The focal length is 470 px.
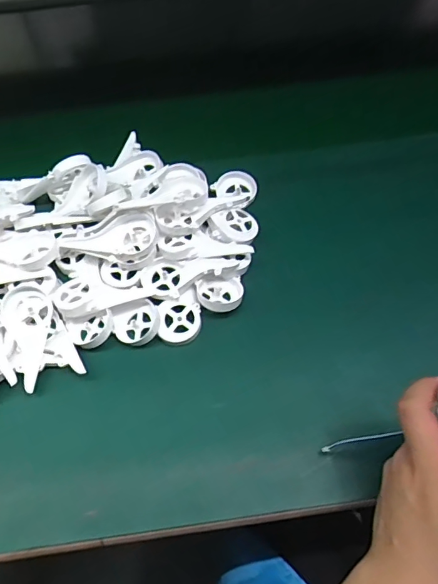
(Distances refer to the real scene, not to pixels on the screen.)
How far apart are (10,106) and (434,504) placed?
138.8 cm

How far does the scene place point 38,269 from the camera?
1.472 ft

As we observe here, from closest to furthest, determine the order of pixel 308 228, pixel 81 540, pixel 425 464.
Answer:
pixel 425 464 < pixel 81 540 < pixel 308 228

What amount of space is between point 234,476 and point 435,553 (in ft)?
0.539

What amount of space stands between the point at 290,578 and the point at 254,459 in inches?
6.58

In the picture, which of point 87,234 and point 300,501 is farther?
point 87,234

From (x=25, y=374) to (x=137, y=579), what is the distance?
0.792 meters

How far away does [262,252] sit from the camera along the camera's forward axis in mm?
1873

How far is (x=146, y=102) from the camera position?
1.734 metres

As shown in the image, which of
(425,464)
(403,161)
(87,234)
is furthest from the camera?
(403,161)

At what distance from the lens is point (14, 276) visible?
1.464 feet

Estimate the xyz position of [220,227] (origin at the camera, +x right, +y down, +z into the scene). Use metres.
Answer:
(0.002, -0.066, 0.477)

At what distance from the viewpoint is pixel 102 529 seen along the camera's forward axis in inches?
14.64

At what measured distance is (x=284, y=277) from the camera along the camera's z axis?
5.940 feet

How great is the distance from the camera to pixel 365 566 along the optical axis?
31.1cm

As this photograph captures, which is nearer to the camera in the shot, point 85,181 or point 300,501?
point 300,501

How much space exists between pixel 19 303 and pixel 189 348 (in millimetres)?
164

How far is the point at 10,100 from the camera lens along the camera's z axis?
1279 millimetres

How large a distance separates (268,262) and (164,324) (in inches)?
58.73

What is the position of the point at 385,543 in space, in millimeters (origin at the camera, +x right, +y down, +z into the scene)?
(110, 167, 309)

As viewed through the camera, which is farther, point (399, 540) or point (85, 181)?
point (85, 181)

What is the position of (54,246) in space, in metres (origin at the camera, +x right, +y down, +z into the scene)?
(-0.161, -0.045, 0.458)

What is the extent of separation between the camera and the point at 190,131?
172.7 centimetres
